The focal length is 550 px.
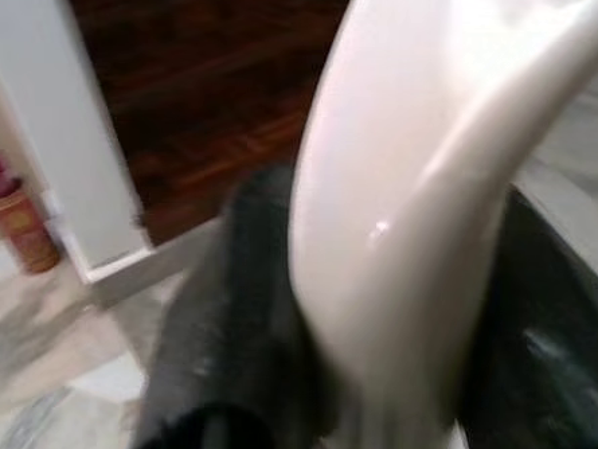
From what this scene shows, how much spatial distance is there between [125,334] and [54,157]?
1.242 feet

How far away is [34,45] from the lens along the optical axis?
850 millimetres

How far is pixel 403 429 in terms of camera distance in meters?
0.068

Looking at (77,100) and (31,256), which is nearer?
(77,100)

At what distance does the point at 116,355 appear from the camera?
1.058m

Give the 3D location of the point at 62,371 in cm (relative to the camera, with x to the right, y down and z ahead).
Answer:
(-44.8, 27.7, 104.5)

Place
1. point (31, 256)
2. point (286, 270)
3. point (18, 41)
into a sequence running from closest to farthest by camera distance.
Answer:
point (286, 270), point (18, 41), point (31, 256)

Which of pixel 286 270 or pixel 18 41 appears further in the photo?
pixel 18 41

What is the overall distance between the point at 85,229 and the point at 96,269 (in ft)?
0.358

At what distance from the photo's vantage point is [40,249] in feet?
4.105

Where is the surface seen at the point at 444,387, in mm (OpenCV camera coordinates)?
(17, 19, 66)

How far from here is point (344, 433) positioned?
70mm

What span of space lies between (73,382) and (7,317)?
282 mm

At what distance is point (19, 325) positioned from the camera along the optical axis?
1.159m

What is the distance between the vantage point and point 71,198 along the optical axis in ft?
3.252

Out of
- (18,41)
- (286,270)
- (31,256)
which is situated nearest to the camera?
(286,270)

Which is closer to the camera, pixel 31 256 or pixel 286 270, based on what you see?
pixel 286 270

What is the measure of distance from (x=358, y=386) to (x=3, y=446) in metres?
1.077

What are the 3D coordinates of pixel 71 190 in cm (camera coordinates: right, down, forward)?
(-41.4, -6.3, 98.3)

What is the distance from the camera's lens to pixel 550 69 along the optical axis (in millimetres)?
68

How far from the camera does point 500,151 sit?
0.074 metres

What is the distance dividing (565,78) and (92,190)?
40.41 inches
